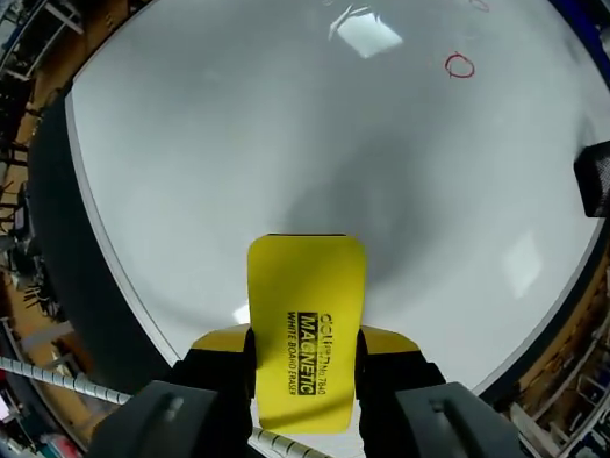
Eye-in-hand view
Query: How far away from the viewer does point <242, 95> sit in centimetres? No need to be exact. Number only.
Result: 16
Query: Depth check: is point <137, 102> in front of point <347, 377> from the camera's point of view? (Y/N)
Result: N
Query: Report the depth value at point <184, 80>. (Unit: centimetres) No need to be exact. Number only.
Result: 16
Query: What's the z-distance of point <140, 342> from the camera in centimetres? No need to be exact. Number only.
Result: 17
Query: what is distance between point <242, 95> and point <184, 80>
(Unit: centimetres) No need to be exact. Number only.
Result: 6
